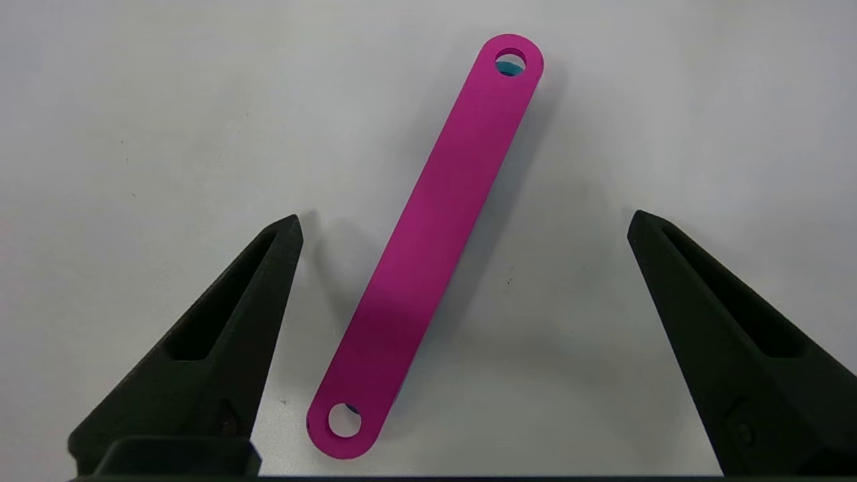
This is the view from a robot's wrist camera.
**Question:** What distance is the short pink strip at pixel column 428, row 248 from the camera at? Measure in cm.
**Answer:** Approximately 12.1 cm.

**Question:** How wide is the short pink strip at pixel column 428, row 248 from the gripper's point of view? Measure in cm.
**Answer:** That'd be about 2.0 cm.

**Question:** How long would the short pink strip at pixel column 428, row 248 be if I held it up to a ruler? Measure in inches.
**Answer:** That's around 5.2 in.

